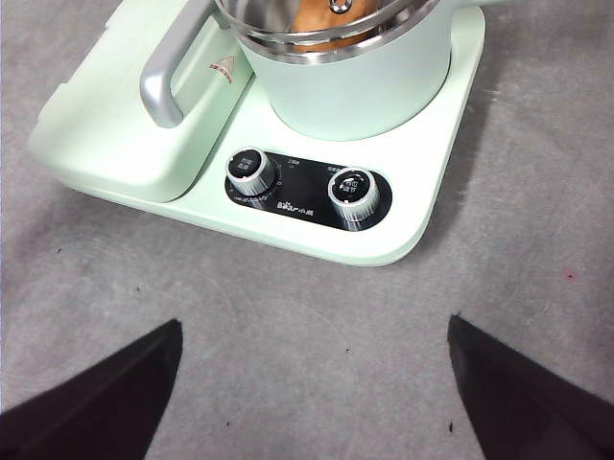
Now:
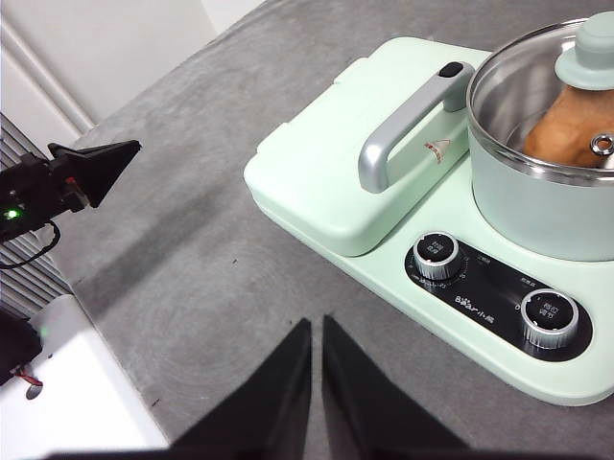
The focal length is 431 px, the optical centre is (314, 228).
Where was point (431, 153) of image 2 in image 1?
[218, 74]
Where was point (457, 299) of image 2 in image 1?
[279, 205]
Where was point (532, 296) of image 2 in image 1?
[335, 179]
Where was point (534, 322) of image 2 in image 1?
[343, 200]
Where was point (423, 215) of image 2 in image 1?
[232, 137]
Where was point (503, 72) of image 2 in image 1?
out of view
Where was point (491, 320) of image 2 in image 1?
[311, 213]
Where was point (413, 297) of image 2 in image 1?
[242, 217]
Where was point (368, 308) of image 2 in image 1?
[212, 246]
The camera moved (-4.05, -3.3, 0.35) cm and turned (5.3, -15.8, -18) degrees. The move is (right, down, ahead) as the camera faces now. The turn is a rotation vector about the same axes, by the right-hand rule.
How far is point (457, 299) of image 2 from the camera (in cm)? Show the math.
Match in image 1: (279, 205)
Lens distortion: small
Corrected for the turn = (279, 205) rotated by (-5.3, 15.8, 18) degrees = (400, 253)
Disparity in x = 400 - 457 = -57 px
Pixels from centre = 400 - 314 = 86 px
Depth = (focal length · move right - pixels from centre · move ahead) / disparity = (431 · (-4.05) - 86 · 0.35) / (-57) = (-1745.55 - 30.1) / (-57) = -1775.65 / (-57) = 31.2 cm
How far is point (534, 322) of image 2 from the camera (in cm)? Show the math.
Match in image 1: (343, 200)
Lens distortion: small
Corrected for the turn = (343, 200) rotated by (-5.3, 15.8, 18) degrees = (467, 269)
Disparity in x = 467 - 534 = -67 px
Pixels from centre = 467 - 314 = 153 px
Depth = (focal length · move right - pixels from centre · move ahead) / disparity = (431 · (-4.05) - 153 · 0.35) / (-67) = (-1745.55 - 53.55) / (-67) = -1799.1 / (-67) = 26.9 cm
